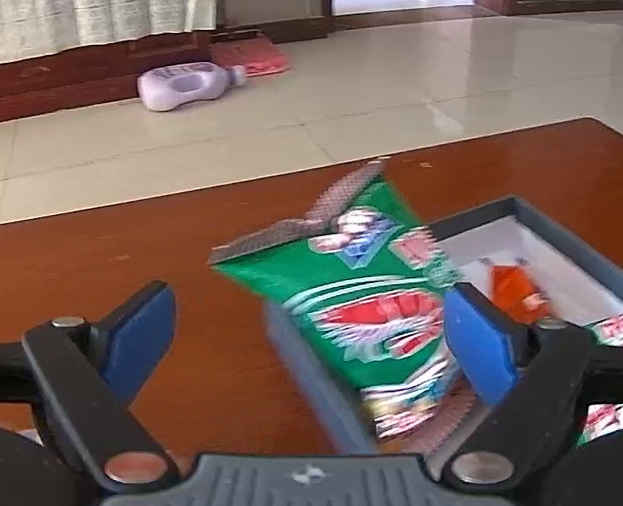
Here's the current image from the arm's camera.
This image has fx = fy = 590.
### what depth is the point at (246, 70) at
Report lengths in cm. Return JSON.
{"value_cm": 184.0}

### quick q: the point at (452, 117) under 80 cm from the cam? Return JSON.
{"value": false}

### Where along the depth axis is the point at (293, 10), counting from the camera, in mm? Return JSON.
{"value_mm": 2168}

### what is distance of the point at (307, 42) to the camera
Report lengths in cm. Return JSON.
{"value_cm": 220.1}

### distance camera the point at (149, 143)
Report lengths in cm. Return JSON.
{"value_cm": 152.3}

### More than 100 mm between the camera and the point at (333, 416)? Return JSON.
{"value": true}

